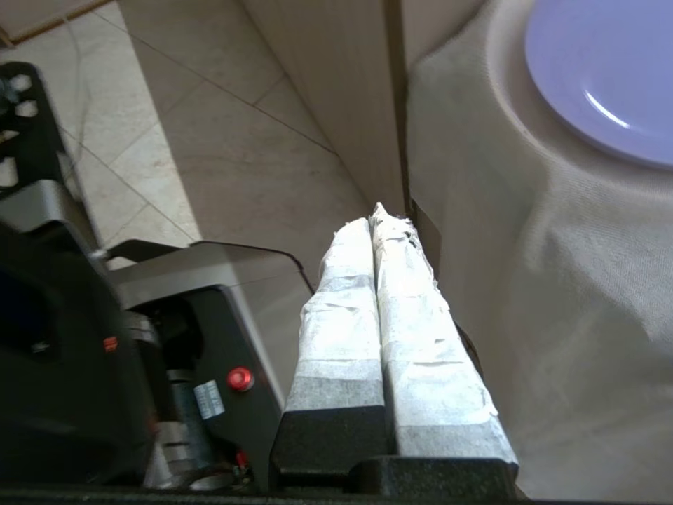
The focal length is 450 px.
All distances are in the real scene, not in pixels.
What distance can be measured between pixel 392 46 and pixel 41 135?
370 mm

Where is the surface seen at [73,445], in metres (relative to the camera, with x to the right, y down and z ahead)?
(-0.159, 0.116, 0.268)

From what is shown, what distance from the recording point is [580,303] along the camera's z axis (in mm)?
299

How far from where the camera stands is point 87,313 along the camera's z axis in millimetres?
340

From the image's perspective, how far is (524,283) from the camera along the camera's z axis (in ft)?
1.102

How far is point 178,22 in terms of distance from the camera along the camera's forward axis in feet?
4.192

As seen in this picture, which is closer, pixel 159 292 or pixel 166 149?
pixel 159 292

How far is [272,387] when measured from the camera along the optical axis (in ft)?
1.648

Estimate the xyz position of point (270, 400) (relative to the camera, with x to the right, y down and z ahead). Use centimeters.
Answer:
(-7.3, 16.4, 49.7)

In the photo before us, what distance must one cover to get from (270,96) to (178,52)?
34.9 centimetres

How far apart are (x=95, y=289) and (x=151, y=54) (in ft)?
3.591

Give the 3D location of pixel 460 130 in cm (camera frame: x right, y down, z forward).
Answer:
(10.2, -10.0, 36.6)

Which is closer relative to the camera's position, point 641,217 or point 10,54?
point 641,217

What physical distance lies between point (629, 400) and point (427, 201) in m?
0.267

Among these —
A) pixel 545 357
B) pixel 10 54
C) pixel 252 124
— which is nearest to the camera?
pixel 545 357

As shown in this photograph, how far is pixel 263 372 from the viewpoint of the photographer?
510mm

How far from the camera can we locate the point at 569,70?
1.064 ft

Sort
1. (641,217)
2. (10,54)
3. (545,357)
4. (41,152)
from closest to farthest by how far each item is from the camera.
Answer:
1. (641,217)
2. (545,357)
3. (41,152)
4. (10,54)

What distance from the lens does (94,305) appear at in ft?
1.160

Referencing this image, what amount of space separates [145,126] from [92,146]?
5.57 inches

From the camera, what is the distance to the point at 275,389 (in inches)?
19.72

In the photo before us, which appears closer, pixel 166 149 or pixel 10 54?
pixel 166 149

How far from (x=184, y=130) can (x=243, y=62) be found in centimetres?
24.3
